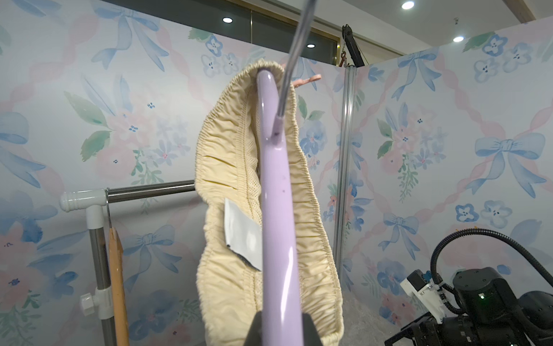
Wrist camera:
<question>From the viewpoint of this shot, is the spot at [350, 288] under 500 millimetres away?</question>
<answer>No</answer>
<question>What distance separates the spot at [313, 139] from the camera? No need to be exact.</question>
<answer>About 1008 millimetres</answer>
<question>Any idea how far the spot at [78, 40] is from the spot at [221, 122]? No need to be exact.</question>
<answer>About 641 millimetres</answer>
